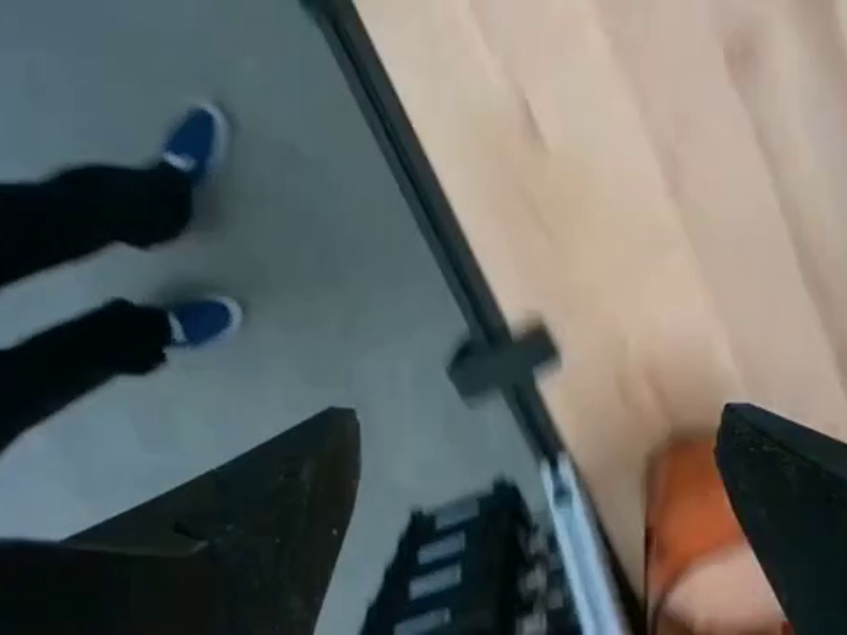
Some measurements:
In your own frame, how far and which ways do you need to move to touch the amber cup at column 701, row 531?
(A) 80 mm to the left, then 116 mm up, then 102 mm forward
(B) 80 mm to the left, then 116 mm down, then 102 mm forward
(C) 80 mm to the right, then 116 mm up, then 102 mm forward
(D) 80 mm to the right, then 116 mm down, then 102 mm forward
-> D
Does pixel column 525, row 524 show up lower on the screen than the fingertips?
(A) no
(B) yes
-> B
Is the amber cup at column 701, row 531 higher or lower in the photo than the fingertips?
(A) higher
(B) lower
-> B
